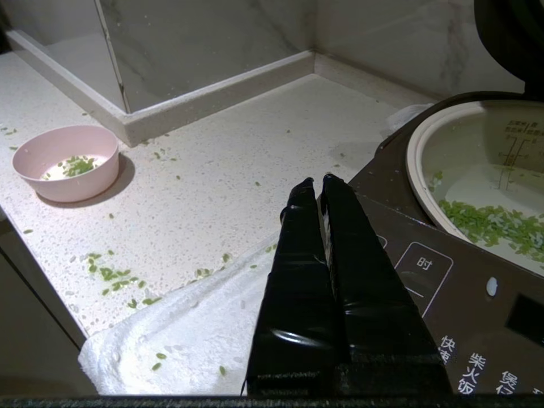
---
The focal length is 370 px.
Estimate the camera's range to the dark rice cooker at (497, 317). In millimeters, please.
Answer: 127mm
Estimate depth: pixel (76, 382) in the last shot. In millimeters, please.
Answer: 747mm
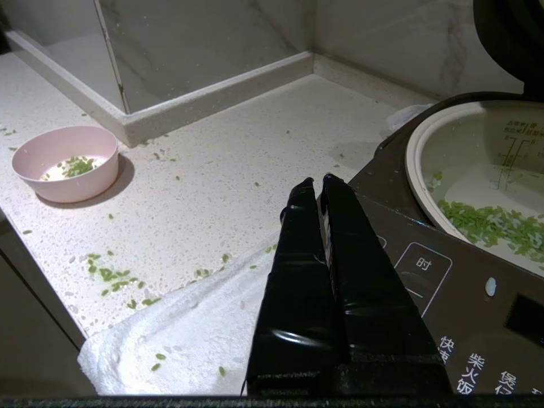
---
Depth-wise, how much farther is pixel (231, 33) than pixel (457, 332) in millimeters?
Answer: 465mm
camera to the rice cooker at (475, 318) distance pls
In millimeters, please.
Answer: 128mm
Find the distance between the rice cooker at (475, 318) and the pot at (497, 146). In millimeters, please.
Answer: 267mm
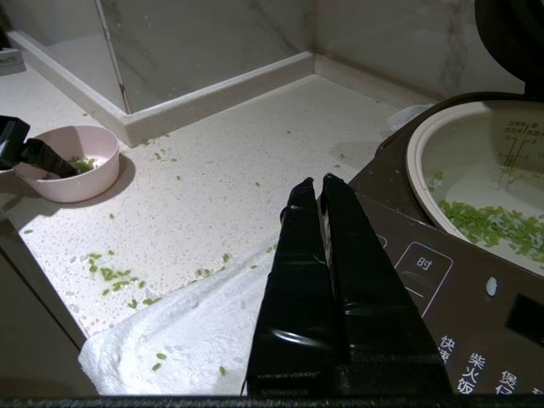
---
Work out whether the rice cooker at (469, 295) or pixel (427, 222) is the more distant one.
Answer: pixel (427, 222)
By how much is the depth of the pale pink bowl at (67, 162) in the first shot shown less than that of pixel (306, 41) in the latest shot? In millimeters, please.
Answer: 206mm
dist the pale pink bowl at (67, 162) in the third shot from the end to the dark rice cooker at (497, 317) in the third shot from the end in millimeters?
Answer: 534mm
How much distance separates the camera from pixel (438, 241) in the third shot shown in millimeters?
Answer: 154mm
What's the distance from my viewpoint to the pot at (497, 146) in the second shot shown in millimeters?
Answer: 333mm
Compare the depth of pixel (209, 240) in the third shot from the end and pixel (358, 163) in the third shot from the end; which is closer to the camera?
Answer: pixel (209, 240) in the third shot from the end
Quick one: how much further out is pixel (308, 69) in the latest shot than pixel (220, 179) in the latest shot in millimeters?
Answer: 236mm
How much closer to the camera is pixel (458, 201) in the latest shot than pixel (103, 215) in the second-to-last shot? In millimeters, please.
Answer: 107mm
